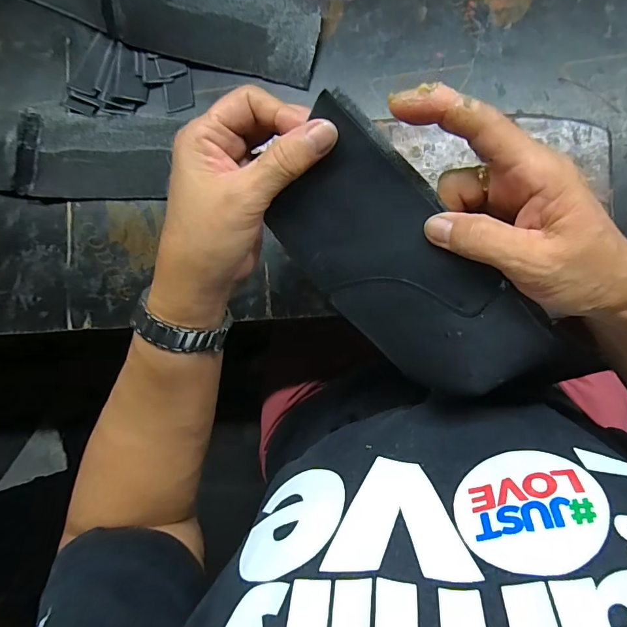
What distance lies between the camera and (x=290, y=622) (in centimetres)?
17.3

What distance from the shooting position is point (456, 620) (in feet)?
0.544

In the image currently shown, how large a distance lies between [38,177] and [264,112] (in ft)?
0.892

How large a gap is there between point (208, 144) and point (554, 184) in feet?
0.572

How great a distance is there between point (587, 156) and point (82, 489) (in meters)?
0.446

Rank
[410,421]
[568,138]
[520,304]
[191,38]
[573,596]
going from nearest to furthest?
[573,596], [520,304], [410,421], [568,138], [191,38]

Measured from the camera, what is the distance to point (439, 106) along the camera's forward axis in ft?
0.580

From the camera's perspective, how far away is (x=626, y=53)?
315 millimetres

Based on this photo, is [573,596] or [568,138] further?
[568,138]

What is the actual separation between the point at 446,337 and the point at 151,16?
0.359 meters

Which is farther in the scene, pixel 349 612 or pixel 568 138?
pixel 568 138

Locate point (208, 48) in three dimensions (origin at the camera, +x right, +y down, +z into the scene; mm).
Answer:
(-89, -234, 359)

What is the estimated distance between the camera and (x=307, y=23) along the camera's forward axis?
0.343 m

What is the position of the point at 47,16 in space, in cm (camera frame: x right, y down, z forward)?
(-24.1, -27.5, 39.2)

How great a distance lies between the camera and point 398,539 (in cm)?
19.2

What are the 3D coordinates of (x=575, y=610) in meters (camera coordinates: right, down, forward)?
(0.104, 0.117, 0.154)

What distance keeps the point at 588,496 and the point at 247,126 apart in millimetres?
257

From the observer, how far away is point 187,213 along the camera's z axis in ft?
0.707

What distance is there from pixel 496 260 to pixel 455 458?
119mm

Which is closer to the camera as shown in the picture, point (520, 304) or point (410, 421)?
point (520, 304)

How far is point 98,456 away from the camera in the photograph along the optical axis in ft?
0.946

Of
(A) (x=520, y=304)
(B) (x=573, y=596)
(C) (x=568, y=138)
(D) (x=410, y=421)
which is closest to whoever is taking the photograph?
(B) (x=573, y=596)

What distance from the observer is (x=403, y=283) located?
0.231 meters
